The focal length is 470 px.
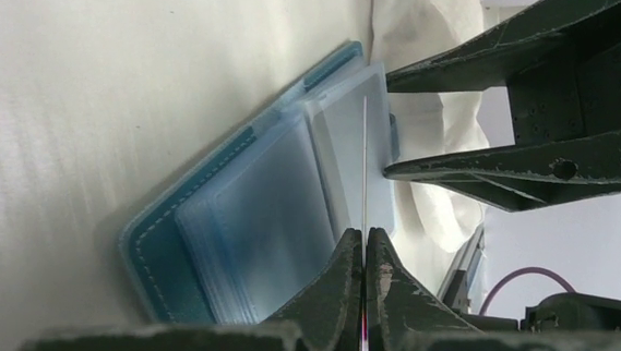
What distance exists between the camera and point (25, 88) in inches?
3.75

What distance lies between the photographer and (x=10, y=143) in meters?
0.093

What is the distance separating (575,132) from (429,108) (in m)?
0.076

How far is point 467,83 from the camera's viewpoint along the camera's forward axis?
0.233 m

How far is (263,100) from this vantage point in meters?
0.165

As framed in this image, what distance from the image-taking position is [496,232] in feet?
2.209

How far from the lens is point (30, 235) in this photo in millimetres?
96

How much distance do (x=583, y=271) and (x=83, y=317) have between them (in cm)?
68.6

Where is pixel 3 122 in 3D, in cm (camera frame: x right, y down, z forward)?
(-5.4, -0.9, 9.2)

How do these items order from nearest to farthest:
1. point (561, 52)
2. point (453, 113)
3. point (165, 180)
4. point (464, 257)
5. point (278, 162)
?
point (165, 180)
point (278, 162)
point (561, 52)
point (453, 113)
point (464, 257)

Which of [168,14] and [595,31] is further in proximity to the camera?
[595,31]

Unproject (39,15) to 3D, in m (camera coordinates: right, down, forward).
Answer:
(-0.051, -0.031, 0.098)

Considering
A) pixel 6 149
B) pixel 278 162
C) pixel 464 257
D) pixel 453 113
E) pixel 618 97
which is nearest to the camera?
pixel 6 149

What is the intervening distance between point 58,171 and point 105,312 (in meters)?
0.033

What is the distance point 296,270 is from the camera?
16.4 cm

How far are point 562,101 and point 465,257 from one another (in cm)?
36.1

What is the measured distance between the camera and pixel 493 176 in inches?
7.88

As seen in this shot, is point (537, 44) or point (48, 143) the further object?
point (537, 44)

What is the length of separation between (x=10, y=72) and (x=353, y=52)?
15.5 cm

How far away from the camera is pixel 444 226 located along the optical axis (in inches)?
11.06

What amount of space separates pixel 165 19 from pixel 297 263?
8.6 centimetres

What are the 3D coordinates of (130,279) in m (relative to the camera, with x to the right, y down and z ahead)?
(-0.041, 0.024, 0.114)

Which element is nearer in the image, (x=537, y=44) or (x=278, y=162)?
(x=278, y=162)
